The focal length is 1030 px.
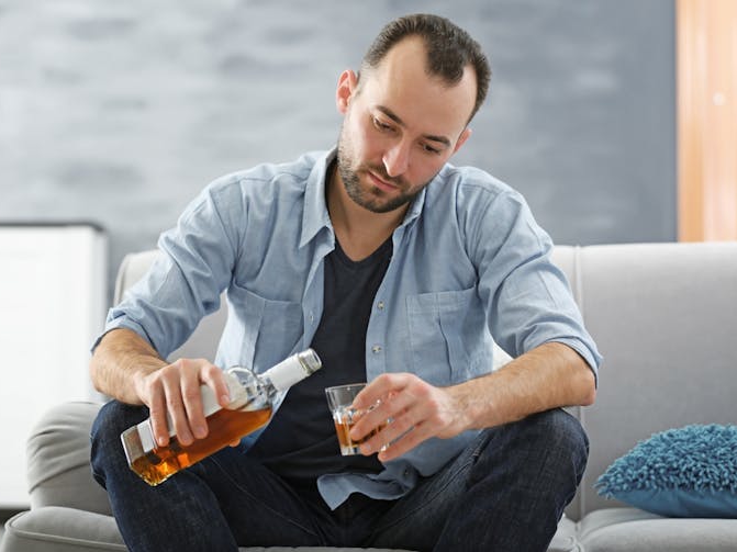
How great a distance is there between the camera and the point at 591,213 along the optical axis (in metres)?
3.50

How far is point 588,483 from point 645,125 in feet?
5.94

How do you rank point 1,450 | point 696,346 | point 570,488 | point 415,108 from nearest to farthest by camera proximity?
point 570,488 < point 415,108 < point 696,346 < point 1,450

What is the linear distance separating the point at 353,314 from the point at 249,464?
31cm

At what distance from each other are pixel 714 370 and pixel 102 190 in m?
2.38

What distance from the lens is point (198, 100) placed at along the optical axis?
3667 mm

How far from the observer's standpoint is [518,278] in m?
1.64

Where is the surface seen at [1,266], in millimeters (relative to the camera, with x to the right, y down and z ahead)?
(-1180, -32, 3342)

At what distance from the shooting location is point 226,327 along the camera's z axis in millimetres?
1817

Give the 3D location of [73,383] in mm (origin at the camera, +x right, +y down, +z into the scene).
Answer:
(-941, 343, 3304)

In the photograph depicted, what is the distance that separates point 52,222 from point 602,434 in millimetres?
2052

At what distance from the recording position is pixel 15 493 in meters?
3.29

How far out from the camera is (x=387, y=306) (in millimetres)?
1679

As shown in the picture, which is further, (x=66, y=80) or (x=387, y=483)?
(x=66, y=80)

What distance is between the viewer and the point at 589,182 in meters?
3.49

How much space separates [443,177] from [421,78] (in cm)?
24

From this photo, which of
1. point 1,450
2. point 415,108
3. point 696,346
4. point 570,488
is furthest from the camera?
point 1,450

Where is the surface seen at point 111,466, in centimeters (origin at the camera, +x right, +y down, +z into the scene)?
(-34, 25, 136)

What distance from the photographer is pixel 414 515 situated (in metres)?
1.51

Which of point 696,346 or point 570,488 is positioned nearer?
point 570,488

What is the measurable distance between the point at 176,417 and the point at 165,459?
12 cm

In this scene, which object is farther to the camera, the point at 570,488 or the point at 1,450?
the point at 1,450

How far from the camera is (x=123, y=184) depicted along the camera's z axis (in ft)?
12.1
